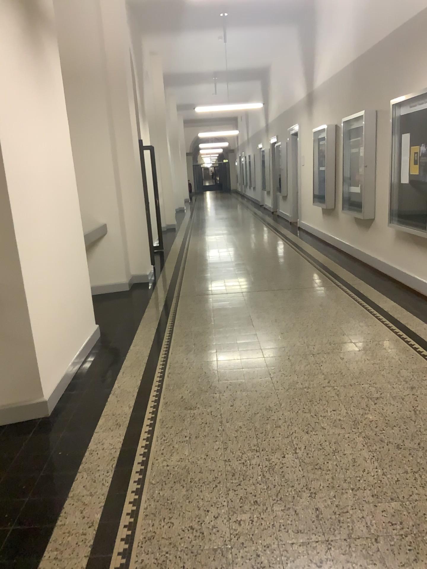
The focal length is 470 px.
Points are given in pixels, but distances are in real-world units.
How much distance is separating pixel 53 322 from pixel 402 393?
2490mm

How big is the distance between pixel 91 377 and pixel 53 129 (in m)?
1.99

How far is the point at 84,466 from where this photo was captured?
2588 mm

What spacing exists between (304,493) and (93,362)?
2331 millimetres

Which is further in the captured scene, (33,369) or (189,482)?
(33,369)

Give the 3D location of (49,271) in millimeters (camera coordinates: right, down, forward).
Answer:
(-1192, -52, 3457)

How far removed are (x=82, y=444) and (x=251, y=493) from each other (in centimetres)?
109

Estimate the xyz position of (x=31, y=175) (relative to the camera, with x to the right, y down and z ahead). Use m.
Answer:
(-1.23, -0.70, 3.21)

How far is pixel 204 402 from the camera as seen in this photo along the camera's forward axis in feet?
10.6

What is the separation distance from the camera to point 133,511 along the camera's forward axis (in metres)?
2.23

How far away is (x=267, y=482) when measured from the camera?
237 centimetres

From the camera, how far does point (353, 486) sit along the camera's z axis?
7.56ft

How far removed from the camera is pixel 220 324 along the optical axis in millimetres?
4836

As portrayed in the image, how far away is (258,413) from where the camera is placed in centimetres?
304

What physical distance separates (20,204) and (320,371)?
7.95ft

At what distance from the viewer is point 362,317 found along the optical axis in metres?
4.74

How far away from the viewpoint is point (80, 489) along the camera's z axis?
2402 millimetres

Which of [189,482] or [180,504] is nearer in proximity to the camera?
[180,504]

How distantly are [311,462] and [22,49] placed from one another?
127 inches

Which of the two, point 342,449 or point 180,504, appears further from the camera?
point 342,449

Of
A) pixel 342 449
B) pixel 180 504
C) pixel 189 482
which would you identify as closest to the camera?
pixel 180 504

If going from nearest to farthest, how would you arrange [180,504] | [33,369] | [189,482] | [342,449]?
1. [180,504]
2. [189,482]
3. [342,449]
4. [33,369]

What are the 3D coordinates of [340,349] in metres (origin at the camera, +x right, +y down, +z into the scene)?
(1.08, 0.60, 4.01)
